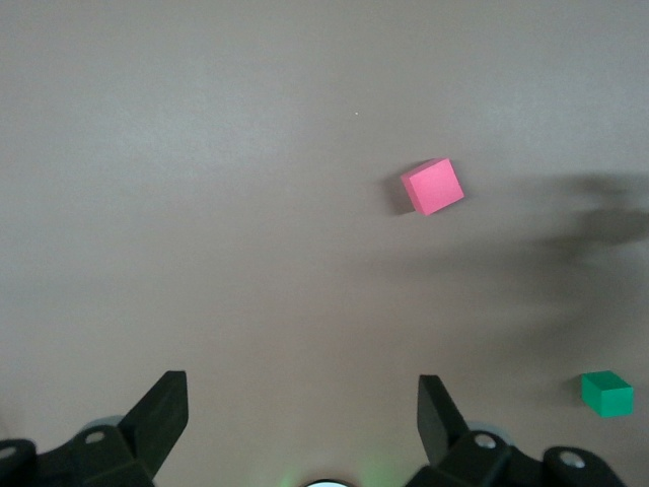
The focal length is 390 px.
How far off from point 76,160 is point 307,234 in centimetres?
36.2

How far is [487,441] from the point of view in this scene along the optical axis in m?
0.104

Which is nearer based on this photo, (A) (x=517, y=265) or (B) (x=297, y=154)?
(B) (x=297, y=154)

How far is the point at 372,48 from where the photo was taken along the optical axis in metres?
0.551

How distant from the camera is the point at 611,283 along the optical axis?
62.9cm

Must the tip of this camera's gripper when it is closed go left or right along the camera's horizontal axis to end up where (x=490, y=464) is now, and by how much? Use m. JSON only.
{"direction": "right", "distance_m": 0.050}

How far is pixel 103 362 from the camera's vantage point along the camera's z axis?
0.653m

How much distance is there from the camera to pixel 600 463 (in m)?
0.096

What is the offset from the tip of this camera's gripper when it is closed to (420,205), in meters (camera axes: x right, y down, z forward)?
(0.139, -0.121, 0.380)

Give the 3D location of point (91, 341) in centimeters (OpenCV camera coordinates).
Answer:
(-39.0, 15.5, 64.4)

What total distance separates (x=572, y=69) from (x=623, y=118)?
107 mm

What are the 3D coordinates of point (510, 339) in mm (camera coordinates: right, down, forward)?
(303, 152, 648)

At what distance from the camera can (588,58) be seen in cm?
55.5

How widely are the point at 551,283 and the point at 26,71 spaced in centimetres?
84.8

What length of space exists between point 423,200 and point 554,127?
235 mm

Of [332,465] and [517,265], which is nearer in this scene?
[517,265]

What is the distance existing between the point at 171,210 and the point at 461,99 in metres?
0.461

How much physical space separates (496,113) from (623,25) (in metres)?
0.202

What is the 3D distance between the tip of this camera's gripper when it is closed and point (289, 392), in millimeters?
537

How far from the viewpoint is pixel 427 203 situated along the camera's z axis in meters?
0.540

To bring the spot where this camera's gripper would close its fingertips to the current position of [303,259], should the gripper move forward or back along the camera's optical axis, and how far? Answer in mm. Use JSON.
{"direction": "forward", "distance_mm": 452}

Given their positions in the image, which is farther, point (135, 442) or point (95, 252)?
point (95, 252)

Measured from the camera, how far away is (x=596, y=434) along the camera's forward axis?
0.690 metres

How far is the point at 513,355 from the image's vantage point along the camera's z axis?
2.148 ft

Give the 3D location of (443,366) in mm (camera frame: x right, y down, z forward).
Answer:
(195, 200, 659)

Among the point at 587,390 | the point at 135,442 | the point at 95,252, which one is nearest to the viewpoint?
the point at 135,442

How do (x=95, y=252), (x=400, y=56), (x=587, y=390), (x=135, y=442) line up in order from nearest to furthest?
(x=135, y=442) → (x=400, y=56) → (x=95, y=252) → (x=587, y=390)
